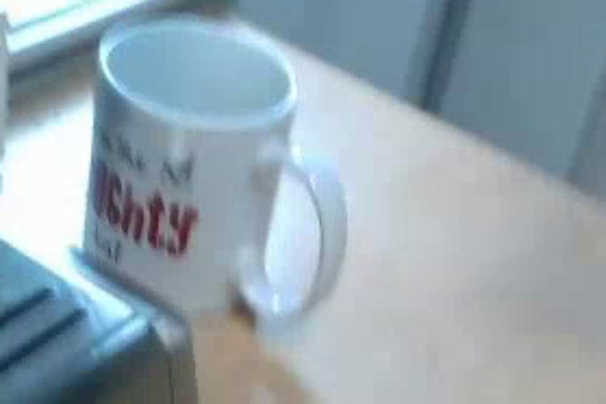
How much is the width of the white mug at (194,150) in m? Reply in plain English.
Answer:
0.100 meters, roughly.
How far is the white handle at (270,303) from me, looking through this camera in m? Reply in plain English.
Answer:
0.563 meters.
